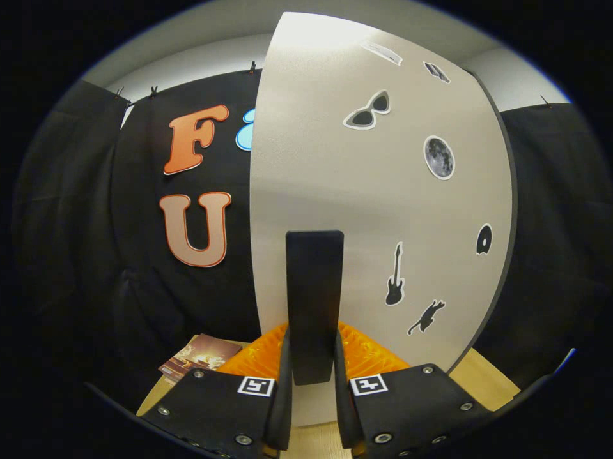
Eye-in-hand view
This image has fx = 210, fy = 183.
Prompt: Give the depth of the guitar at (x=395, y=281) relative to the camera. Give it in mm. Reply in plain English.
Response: The depth of the guitar at (x=395, y=281) is 150 mm.

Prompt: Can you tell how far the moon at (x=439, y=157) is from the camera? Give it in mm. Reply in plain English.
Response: The camera is separated from the moon at (x=439, y=157) by 140 mm.

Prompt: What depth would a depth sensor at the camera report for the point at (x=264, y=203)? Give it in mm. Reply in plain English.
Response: From the viewpoint of this photo, the point at (x=264, y=203) is 129 mm away.

